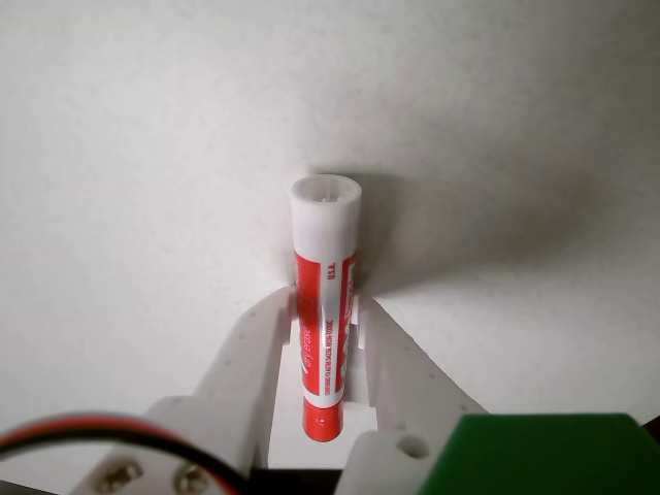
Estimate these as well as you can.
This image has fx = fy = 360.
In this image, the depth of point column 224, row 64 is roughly 0.090 m.
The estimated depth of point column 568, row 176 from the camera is 0.108 m.
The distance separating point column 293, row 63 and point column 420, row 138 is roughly 0.039 m.
